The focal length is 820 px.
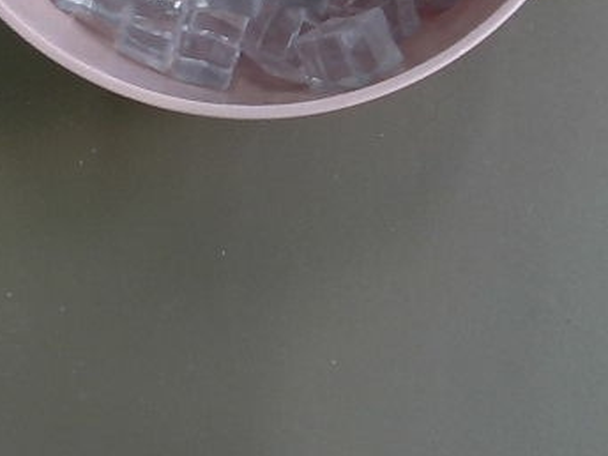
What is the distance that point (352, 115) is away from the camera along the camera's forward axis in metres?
0.312

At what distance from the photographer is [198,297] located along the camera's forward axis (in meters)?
0.309

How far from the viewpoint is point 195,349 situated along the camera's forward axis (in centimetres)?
30.9

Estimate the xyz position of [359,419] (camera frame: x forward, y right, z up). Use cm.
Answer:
(31.0, 2.0, -7.1)

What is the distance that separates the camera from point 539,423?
1.024 ft

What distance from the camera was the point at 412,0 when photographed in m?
0.261

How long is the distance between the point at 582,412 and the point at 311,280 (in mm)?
109

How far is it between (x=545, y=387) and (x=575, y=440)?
0.022m

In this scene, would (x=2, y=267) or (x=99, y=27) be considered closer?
(x=99, y=27)

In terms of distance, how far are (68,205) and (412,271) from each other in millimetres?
133

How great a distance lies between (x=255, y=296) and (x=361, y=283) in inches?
1.58

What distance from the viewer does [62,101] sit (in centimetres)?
30.9

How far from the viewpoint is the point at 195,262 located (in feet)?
1.015

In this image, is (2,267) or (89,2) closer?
(89,2)

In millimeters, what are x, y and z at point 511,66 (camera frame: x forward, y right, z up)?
(314, 79, 62)

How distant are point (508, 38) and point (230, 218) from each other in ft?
0.414

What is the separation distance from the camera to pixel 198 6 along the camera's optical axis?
0.857 ft

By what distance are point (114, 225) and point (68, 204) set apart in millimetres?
20

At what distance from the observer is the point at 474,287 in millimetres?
312

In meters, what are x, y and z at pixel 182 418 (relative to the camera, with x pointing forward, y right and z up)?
(0.309, -0.045, -0.071)
